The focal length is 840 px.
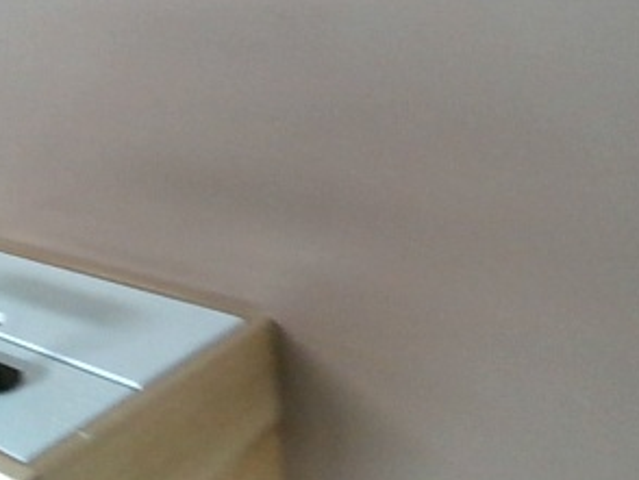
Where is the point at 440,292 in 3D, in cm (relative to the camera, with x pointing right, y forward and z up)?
(6.5, 48.0, -2.8)

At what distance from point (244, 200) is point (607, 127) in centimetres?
22.3

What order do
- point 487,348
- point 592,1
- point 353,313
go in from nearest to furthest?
point 592,1
point 487,348
point 353,313

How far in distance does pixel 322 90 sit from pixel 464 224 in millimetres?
107

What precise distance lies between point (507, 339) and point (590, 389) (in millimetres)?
47

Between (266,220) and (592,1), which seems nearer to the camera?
(592,1)

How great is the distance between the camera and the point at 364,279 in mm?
505

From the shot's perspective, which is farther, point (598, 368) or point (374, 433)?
point (374, 433)

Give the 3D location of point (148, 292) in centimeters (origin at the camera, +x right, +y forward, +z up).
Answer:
(-12.2, 59.0, -3.7)

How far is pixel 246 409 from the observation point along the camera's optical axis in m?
0.549

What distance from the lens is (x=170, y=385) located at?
1.566 feet

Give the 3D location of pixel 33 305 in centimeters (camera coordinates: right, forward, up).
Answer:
(-20.1, 57.5, -4.6)

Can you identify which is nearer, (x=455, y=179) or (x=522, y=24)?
(x=522, y=24)

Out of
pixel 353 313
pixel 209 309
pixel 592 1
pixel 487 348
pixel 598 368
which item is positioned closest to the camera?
pixel 592 1

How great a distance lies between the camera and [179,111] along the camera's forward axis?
0.538 m

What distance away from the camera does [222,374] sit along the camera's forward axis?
1.701 feet

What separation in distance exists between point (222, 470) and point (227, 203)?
0.558ft

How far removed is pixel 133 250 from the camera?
607mm

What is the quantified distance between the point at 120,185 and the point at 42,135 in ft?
0.280

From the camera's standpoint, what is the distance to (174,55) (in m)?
0.524

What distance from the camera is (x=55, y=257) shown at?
0.662 meters

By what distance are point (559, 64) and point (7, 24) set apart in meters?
0.405

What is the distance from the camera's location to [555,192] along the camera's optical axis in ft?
1.392
